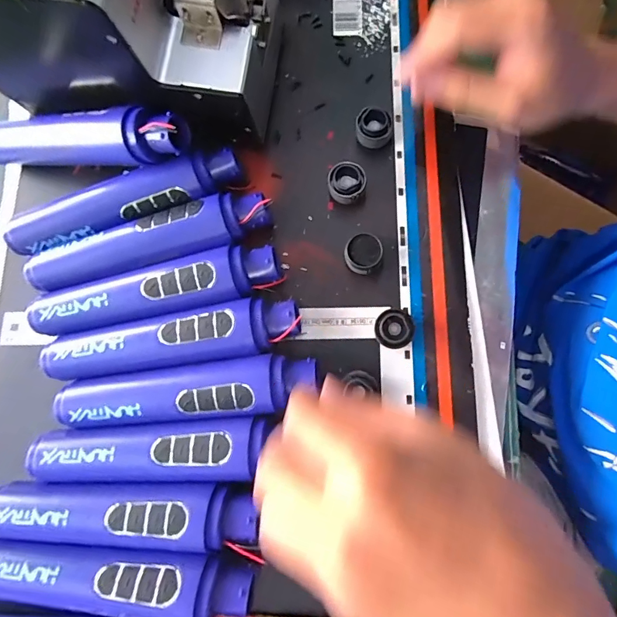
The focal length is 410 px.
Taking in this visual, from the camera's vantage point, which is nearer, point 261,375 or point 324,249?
point 261,375

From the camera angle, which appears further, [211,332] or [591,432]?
[591,432]

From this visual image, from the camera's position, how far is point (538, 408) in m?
0.375

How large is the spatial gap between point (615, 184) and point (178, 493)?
1200mm

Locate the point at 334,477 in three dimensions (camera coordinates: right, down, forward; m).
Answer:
(0.012, 0.066, 0.173)

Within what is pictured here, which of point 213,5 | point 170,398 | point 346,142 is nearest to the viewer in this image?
point 213,5

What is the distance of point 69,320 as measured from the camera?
0.306 metres

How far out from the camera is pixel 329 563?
17.1 centimetres

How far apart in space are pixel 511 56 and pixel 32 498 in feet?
1.356

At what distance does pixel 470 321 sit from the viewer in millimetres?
309

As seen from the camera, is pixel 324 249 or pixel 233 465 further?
pixel 324 249

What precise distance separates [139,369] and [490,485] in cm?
23.5

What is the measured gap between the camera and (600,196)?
3.258 ft

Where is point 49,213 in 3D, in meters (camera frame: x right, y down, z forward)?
(-0.184, -0.071, 0.317)

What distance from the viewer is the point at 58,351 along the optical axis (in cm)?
30.8

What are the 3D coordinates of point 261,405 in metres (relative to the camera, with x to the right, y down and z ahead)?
(-0.029, 0.063, 0.289)

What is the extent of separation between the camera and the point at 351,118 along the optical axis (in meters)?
0.332

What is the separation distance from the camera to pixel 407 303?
1.035 ft

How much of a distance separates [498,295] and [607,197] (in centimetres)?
98.9

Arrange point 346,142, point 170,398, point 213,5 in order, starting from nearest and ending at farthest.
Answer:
point 213,5 → point 170,398 → point 346,142

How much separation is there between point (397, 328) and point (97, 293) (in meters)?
0.211

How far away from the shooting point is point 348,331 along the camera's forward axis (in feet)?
1.046
